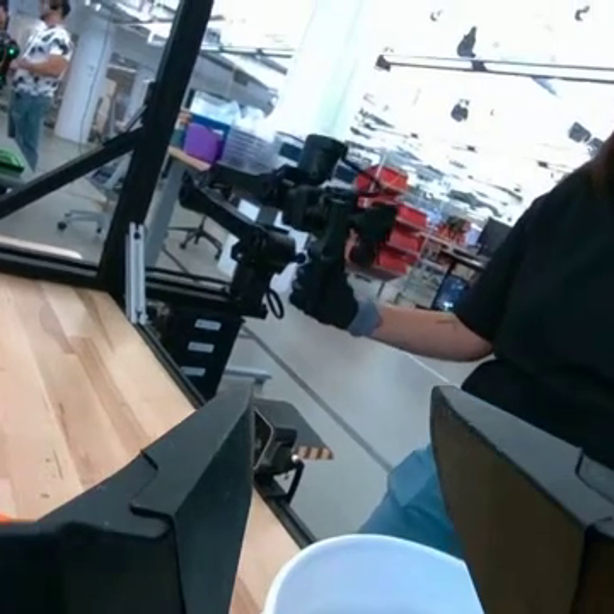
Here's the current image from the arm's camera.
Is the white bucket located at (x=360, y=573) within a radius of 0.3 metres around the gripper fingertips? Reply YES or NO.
YES

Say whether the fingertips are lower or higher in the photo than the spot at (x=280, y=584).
higher

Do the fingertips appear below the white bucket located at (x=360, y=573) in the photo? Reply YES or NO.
NO

